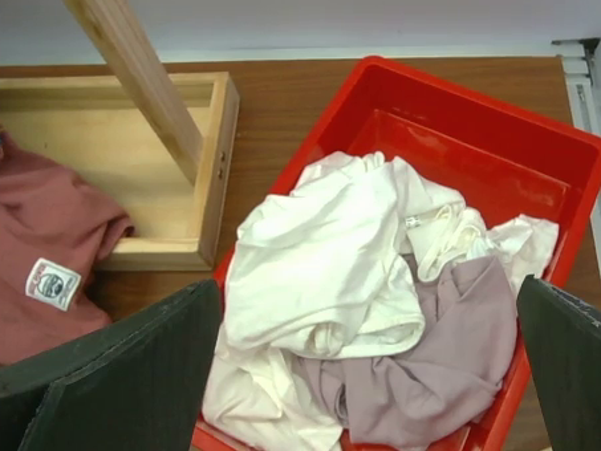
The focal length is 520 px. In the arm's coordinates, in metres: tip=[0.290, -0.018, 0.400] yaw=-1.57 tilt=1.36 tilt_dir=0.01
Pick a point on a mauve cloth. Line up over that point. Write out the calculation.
Mauve cloth: pixel (405, 399)
Going straight down, the gripper lands at: (394, 428)
Offset right in the image ≈ 0.010 m
Offset up in the image ≈ 0.020 m
Image right, in the arm's axes = (cos(yaw), sin(yaw)) = (cos(-1.57), sin(-1.57)) = (0.001, -1.000)
Image up, in the arm's axes = (-sin(yaw), cos(yaw)) = (1.000, 0.001)
Move = offset right × image right + offset up × image up = 0.010 × (0.001, -1.000) + 0.020 × (1.000, 0.001) = (0.020, -0.010) m
Target = tip + move = (0.290, -0.018) + (0.020, -0.010) = (0.310, -0.028) m
Length of the move = √(0.020² + (-0.010)²) = 0.022 m
Lined up to begin with (within 0.02 m)? 0.022 ≥ 0.02, so no
